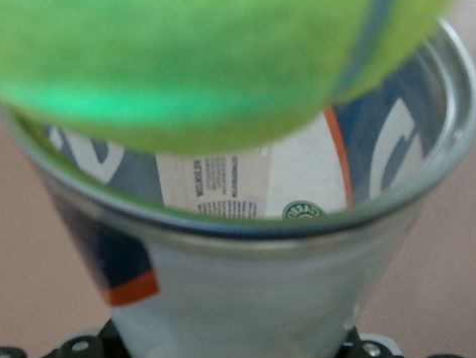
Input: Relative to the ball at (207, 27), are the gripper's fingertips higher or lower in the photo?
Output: lower
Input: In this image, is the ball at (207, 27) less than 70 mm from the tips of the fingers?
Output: no
